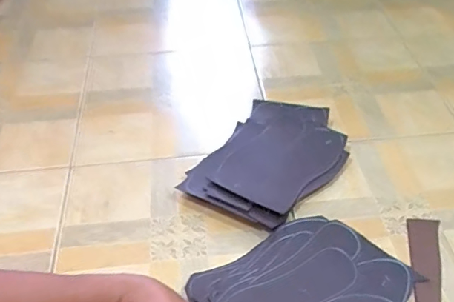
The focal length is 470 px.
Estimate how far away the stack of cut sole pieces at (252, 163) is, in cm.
89.6
